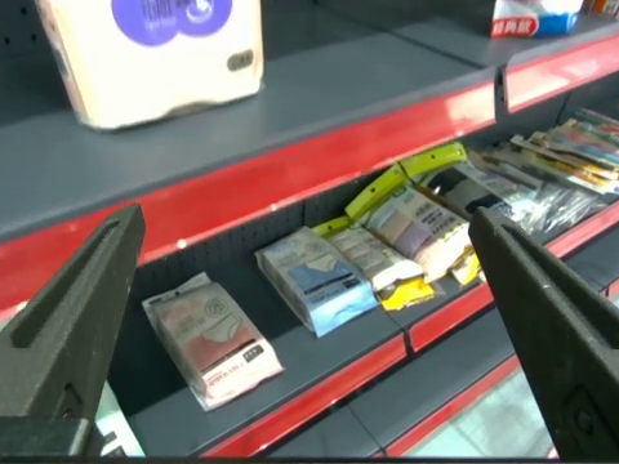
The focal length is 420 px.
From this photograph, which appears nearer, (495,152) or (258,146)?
(258,146)

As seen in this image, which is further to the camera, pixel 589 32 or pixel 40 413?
pixel 589 32

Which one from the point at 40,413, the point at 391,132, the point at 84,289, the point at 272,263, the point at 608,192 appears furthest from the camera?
the point at 608,192

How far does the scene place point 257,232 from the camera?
804 millimetres

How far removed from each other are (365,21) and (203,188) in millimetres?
372

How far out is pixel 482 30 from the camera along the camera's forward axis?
0.505m

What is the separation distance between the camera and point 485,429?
42.95 inches

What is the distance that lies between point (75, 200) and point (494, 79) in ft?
1.240

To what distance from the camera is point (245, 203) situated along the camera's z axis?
302 mm

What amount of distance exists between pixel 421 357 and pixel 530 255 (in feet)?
3.434

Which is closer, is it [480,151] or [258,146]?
[258,146]

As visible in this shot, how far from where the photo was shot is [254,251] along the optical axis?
80.9cm

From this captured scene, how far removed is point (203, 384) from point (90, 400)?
0.523m

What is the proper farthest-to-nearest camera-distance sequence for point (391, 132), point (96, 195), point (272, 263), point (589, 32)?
point (272, 263), point (589, 32), point (391, 132), point (96, 195)

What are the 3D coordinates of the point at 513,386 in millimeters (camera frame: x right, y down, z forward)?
(545, 414, 1181)

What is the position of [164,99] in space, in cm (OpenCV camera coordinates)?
(-11.0, -10.0, 31.5)

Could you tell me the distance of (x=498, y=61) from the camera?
434mm

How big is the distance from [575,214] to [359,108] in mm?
753

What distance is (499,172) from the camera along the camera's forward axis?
94.0cm

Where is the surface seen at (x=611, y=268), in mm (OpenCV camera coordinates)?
(901, 111, 1344)

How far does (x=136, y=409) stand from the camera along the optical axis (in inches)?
22.57

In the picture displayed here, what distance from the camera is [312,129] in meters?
0.321

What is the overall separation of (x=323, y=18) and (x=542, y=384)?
539 millimetres
